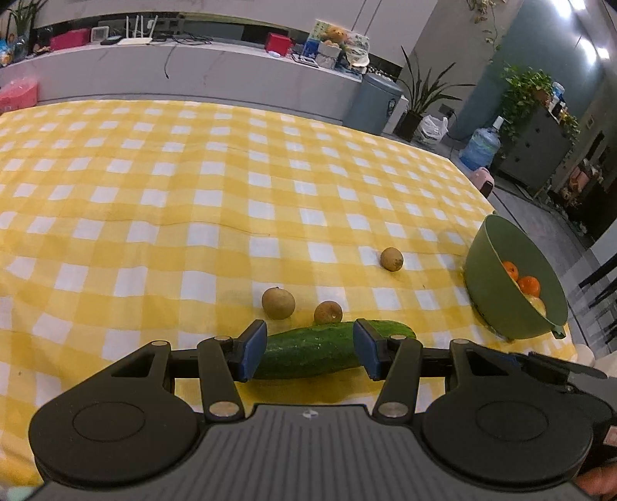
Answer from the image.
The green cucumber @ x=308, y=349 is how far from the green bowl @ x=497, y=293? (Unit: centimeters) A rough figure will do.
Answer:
Around 25 cm.
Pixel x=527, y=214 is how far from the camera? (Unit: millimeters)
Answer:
Around 2210 mm.
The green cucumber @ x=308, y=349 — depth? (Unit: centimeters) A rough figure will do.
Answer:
Around 19 cm.
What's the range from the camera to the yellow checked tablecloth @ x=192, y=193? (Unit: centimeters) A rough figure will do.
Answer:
Around 30 cm.
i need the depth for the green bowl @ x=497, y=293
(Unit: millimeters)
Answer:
Around 292 mm.
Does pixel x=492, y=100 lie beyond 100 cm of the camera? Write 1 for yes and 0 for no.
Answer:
1
